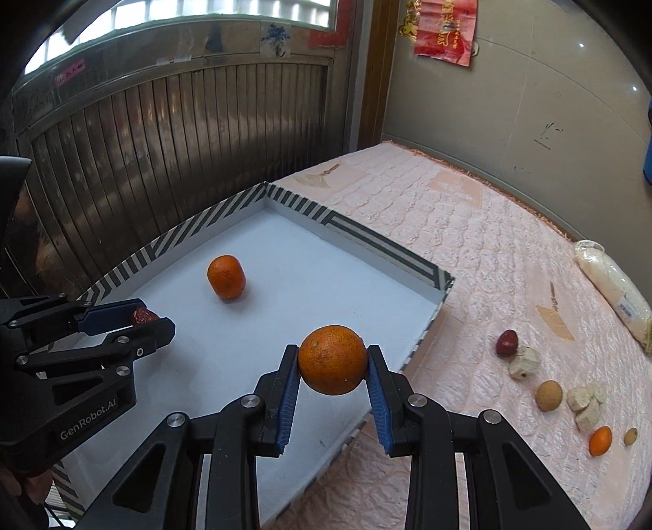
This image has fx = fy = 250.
Operator: Relative to the camera, is pixel (387, 294) nearer than pixel (482, 230)? (Y/N)
Robot: Y.
Operator: How long would a straight line from pixel (416, 168) to pixel (482, 230) be in centimeters? Tell me briefly.
Robot: Best guess: 20.7 centimeters.
Operator: Where along the depth axis is pixel (416, 168), counting from the camera in centimeters? Tell me briefly.
Robot: Maybe 43.3 centimeters.
